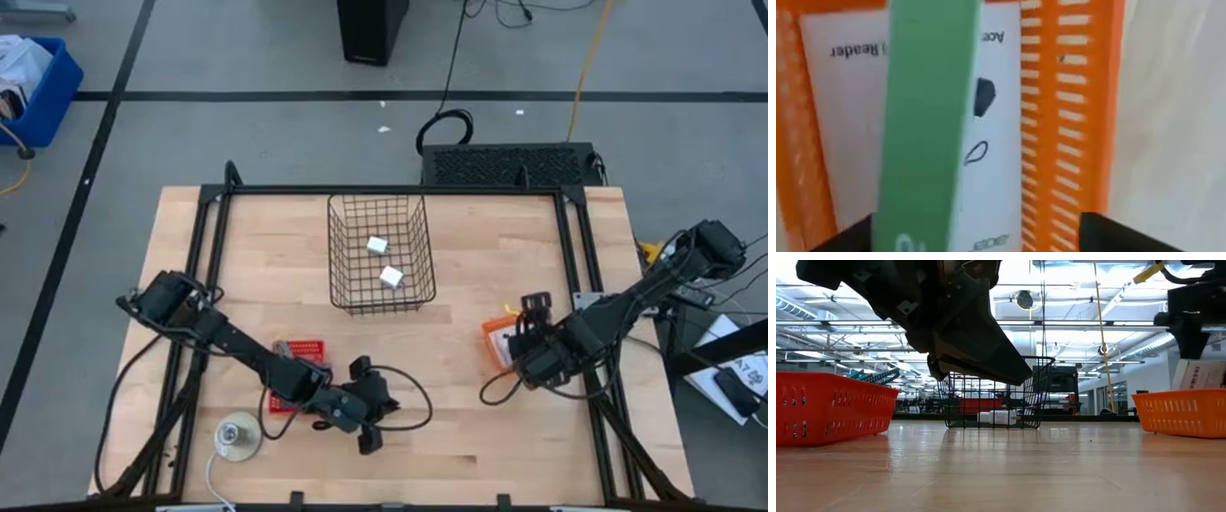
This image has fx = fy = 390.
**What's the left-right, up-down, front-back correction to get the jaws on the orange basket @ 781,123 in millimeters? Answer in JSON. Count left and down and forward as positive.**
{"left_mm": 51, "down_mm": -31, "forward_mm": -3}

**The green box @ 925,159: how far above or below the gripper axis, as the wrist camera sees it in millimeters? Answer in JSON. Positive means down.**
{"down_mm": -33}

**Which way is the green box @ 925,159, left or right of the gripper jaws? Answer in JSON.**
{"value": "left"}

